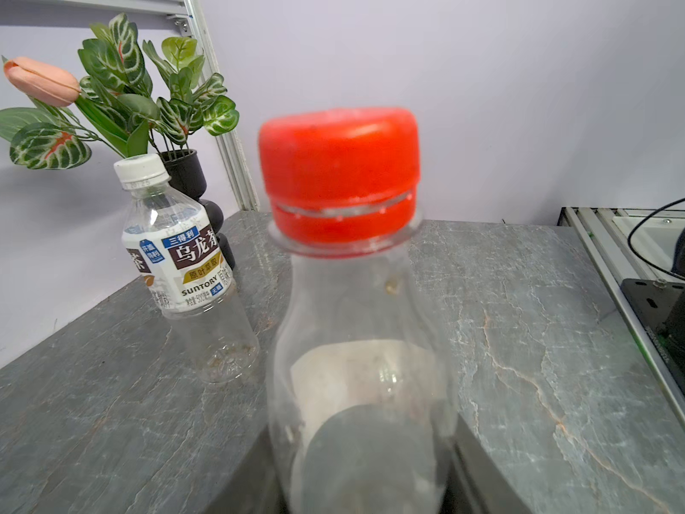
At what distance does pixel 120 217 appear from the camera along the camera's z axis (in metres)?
0.528

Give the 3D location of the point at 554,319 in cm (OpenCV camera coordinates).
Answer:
(23.9, 6.6, 31.1)

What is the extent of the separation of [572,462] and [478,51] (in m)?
0.521

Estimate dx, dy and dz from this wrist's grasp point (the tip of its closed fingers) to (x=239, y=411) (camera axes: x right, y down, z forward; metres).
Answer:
(-0.103, 0.089, 0.188)

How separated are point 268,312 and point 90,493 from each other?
0.691ft

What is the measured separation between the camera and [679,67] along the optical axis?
1.249 feet

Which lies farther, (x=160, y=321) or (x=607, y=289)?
(x=160, y=321)

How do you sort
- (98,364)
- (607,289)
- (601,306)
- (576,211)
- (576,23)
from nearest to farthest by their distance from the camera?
1. (601,306)
2. (607,289)
3. (98,364)
4. (576,23)
5. (576,211)

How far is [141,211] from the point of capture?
0.739 feet

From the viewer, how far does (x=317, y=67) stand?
553 mm

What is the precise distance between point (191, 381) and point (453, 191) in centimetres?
52.9

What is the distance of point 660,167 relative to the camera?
443mm

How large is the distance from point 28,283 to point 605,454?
684 mm

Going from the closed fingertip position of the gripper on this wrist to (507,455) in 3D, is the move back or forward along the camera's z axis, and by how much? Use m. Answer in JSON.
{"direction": "forward", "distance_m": 0.120}

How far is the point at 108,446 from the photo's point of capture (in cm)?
27.6

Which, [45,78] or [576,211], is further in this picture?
[576,211]

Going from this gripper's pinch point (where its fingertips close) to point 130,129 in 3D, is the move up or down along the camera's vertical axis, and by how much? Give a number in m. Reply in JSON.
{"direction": "up", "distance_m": 0.180}

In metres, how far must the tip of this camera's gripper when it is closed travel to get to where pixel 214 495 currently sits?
0.207

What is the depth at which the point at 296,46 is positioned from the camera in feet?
1.805

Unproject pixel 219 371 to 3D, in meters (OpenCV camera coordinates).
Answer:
(-0.125, 0.110, 0.307)

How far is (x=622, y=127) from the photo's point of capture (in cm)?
43.5

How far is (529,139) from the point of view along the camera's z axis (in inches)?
19.16

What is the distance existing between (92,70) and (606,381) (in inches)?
23.84

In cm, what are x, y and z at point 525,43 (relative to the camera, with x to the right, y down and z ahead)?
(28.5, -31.1, 42.6)

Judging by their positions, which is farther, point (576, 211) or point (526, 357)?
point (576, 211)

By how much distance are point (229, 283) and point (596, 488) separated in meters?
0.318

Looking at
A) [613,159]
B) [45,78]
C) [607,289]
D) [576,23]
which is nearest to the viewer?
[45,78]
